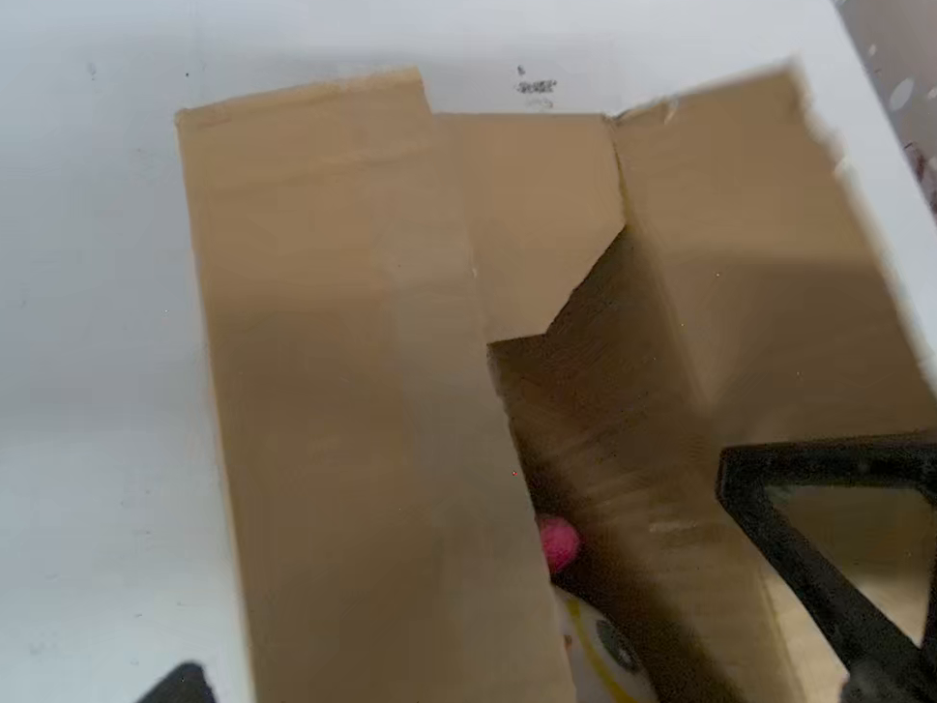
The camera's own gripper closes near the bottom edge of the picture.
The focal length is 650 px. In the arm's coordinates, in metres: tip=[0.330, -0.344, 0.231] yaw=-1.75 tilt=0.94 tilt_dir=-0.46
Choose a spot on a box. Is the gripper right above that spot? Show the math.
Box: pixel (509, 307)
Going straight down, the gripper lands at: (425, 675)
Error right in the picture ≈ 0.018 m
Error up in the picture ≈ 0.085 m
Picture right, in the arm's axes = (cos(yaw), sin(yaw)) = (cos(-1.75), sin(-1.75)) = (-0.178, -0.984)
Picture up, in the arm's axes = (-sin(yaw), cos(yaw)) = (0.984, -0.178)
Move = error right × picture right + error up × picture up = 0.018 × (-0.178, -0.984) + 0.085 × (0.984, -0.178) = (0.080, -0.033) m
Goal = tip + move = (0.330, -0.344) + (0.080, -0.033) = (0.410, -0.377) m
Distance to move = √(0.080² + (-0.033)²) = 0.087 m
Lined up (within 0.02 m)? 0.087 ≥ 0.02, so no
